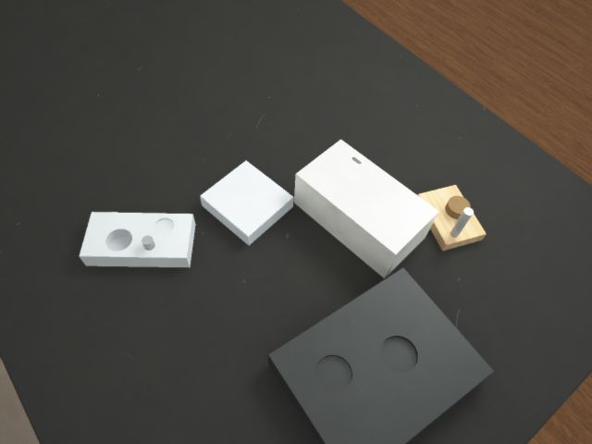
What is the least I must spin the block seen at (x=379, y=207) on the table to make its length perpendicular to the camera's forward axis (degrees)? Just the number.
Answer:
45
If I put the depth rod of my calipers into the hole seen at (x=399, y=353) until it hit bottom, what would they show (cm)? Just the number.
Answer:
0.4
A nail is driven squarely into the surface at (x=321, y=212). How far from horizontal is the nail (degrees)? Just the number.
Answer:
0
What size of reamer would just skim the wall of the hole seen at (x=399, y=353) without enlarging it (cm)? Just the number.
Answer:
3.5
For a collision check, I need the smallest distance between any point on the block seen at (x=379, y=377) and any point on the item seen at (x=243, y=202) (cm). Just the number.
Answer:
12.3
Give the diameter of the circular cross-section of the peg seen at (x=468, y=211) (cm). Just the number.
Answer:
1.0
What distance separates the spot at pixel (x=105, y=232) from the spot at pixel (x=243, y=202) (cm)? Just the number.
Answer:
15.1
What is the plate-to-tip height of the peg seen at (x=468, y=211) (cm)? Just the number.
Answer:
4.5
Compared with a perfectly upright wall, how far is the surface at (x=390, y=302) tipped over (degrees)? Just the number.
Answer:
90
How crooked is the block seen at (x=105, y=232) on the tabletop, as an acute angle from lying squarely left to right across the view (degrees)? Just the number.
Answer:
0
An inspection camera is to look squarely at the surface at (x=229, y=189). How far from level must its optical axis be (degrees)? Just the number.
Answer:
90
